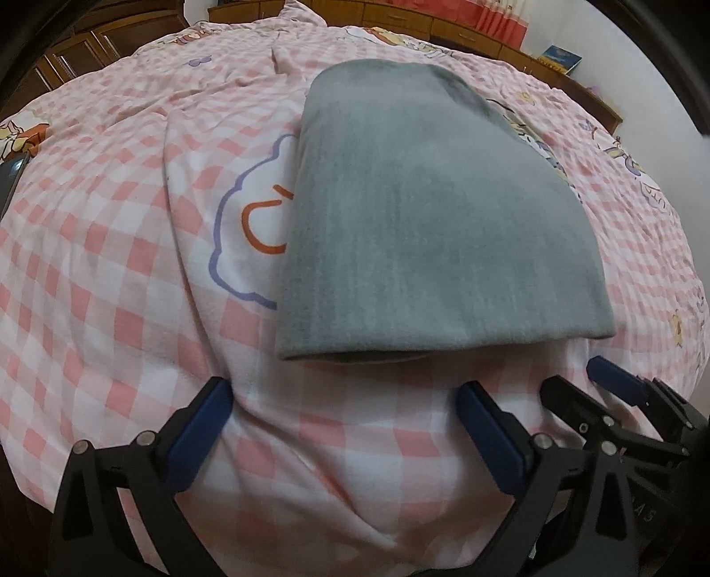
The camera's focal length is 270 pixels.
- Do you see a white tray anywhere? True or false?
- false
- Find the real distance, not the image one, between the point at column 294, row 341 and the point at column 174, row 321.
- about 6.2 centimeters
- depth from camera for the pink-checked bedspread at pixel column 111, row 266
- about 9.6 centimeters
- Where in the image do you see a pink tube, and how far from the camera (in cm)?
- I don't see the pink tube anywhere in the frame.
